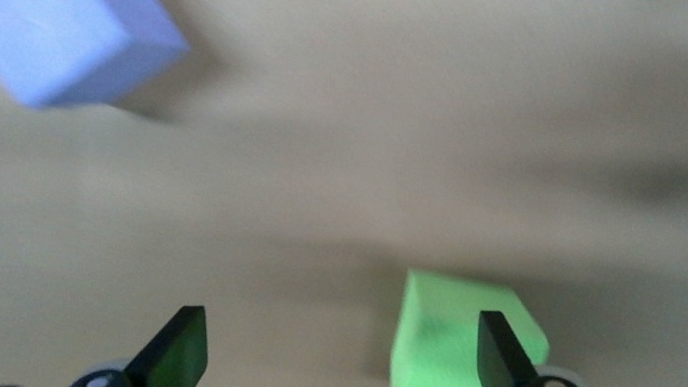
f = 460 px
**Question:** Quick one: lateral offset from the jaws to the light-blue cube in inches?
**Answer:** 4.4 inches to the left

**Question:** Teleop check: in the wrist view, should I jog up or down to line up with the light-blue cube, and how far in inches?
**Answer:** 4.4 inches up

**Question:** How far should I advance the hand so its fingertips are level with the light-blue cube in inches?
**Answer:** approx. 1.5 inches

